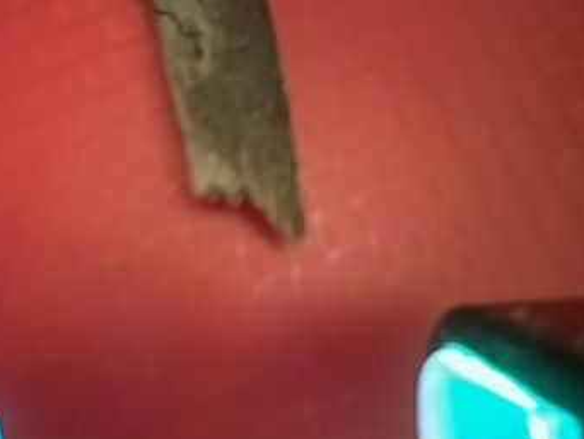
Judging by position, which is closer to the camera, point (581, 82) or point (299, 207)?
point (299, 207)

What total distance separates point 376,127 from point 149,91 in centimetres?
4.7

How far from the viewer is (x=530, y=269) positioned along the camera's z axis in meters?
0.119

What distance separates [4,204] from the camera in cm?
10.7

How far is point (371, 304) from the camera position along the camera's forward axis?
0.114 metres

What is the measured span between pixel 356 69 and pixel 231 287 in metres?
0.052

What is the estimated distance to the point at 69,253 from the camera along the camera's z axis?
107 millimetres

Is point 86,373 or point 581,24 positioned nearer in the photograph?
point 86,373

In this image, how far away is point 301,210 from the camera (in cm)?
10.2

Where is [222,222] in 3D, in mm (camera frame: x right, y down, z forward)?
(-13, 1, 112)

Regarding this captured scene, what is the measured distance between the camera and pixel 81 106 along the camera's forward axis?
0.362 feet

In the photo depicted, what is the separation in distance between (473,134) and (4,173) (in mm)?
97

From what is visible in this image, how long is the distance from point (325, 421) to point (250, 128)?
57 mm

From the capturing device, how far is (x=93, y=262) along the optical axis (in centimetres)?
10.8

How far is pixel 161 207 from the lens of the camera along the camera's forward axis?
0.363 ft

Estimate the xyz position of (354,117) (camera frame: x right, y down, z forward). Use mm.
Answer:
(13, -21, 117)

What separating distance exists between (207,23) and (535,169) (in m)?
0.073

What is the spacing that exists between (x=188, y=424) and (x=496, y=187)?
0.253 ft

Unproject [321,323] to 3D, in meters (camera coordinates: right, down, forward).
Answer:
(0.006, 0.020, 0.113)

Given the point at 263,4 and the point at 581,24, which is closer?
the point at 263,4

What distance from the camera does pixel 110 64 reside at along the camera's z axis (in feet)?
0.367
